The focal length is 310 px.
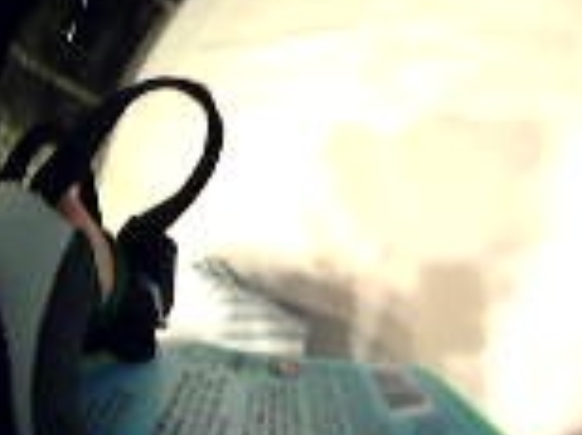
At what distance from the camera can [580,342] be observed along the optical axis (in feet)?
0.37

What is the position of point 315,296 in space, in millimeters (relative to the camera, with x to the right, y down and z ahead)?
(15, 56, 223)

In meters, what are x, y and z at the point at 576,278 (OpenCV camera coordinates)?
(0.159, 0.039, 0.122)

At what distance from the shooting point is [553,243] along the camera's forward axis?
0.14 m

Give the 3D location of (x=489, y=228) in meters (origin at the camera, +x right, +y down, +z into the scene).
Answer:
(0.121, 0.008, 0.164)

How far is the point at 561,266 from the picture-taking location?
12.9 centimetres

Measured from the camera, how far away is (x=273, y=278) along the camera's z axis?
9.76 inches

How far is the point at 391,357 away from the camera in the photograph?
7.50 inches

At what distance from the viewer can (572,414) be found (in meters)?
0.11

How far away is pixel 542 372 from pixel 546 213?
0.10 metres

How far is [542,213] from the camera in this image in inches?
5.61

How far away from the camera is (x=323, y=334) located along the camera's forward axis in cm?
21.4

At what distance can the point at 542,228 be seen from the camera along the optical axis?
14.1 centimetres
